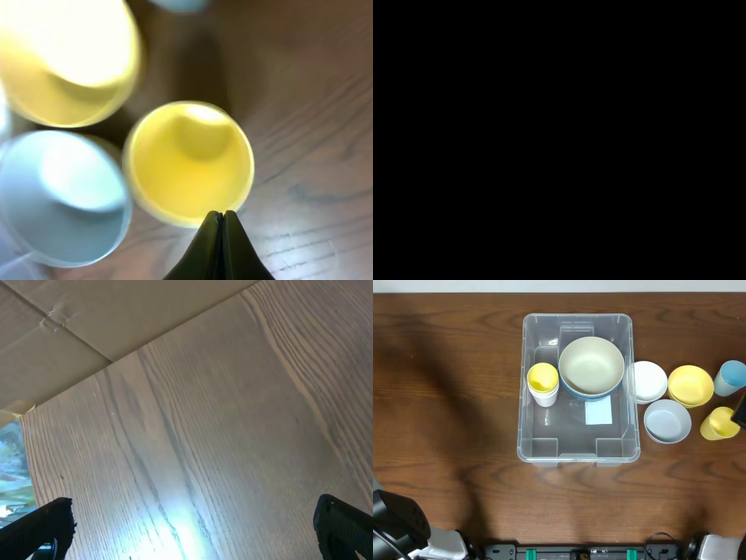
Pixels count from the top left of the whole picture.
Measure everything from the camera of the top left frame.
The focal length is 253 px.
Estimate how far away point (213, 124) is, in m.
0.223
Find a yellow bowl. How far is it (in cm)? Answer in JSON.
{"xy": [59, 62], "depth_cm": 23.0}
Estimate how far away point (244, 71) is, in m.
0.217
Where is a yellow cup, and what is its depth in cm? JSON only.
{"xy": [186, 158], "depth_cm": 22.9}
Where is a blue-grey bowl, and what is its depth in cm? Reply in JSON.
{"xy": [54, 195], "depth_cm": 25.6}
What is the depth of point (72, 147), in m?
0.245
